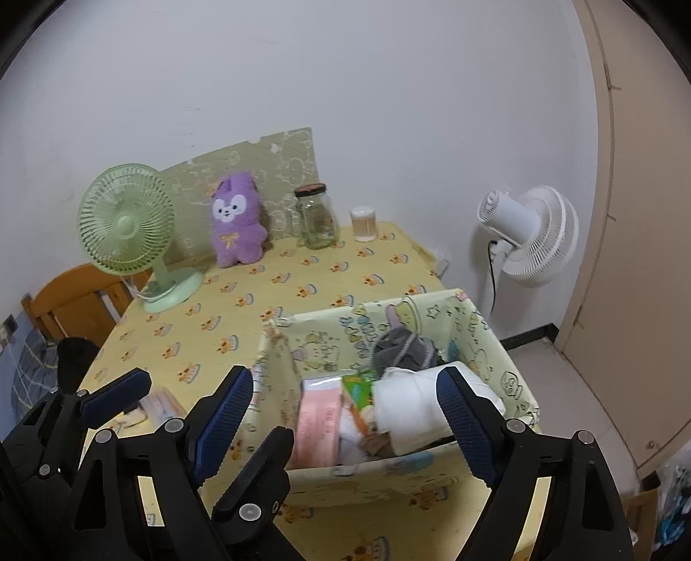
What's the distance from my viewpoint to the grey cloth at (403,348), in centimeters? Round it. Around 22 centimeters
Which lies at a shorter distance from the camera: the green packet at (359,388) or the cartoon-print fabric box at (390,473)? The cartoon-print fabric box
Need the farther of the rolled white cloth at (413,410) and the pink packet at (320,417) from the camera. The pink packet
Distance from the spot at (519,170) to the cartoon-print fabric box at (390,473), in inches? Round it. Around 35 inches
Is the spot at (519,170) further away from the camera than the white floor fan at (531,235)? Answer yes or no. Yes
